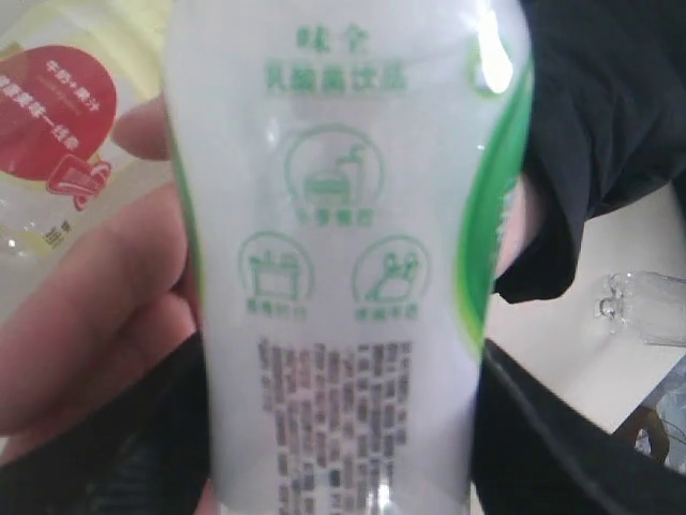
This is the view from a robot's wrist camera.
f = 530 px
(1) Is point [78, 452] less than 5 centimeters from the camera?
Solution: no
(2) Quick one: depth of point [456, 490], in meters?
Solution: Maybe 0.094 meters.
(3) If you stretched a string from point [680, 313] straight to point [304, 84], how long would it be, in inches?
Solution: That's roughly 24.2 inches.
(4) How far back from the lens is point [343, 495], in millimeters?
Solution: I'd say 85 millimeters.
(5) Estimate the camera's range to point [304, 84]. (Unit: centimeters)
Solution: Point [304, 84] sits about 6.6 centimeters away.
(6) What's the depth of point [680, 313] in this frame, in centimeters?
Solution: Around 55.6 centimeters.
